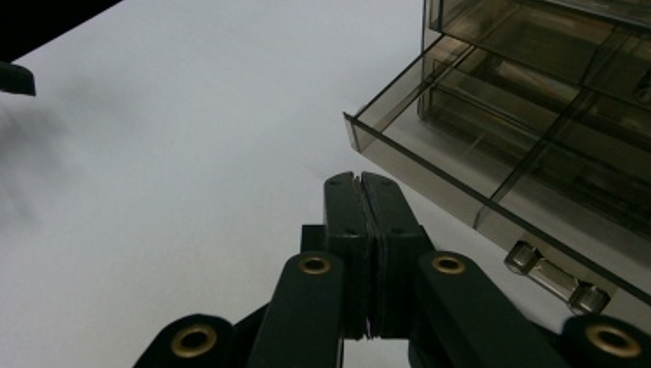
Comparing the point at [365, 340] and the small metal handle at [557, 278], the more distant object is the point at [365, 340].
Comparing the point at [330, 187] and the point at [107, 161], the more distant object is the point at [107, 161].
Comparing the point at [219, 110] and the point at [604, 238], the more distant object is the point at [219, 110].
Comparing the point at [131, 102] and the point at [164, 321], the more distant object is the point at [131, 102].
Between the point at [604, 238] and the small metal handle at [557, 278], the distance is 7.9cm.
